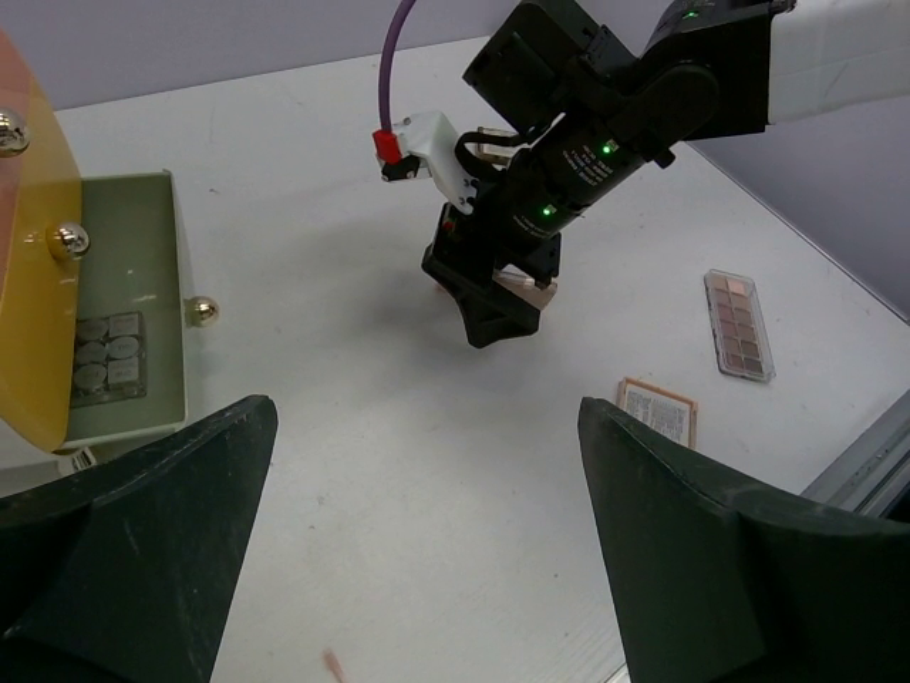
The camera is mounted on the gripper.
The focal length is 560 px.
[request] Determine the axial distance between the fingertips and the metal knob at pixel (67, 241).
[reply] About 6.1 inches.
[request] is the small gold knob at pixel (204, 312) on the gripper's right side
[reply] No.
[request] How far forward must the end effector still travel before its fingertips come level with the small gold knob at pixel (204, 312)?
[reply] About 7.2 inches.
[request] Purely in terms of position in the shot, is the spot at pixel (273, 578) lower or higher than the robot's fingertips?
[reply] Lower.
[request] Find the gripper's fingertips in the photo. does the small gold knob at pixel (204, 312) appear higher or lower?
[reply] Higher.
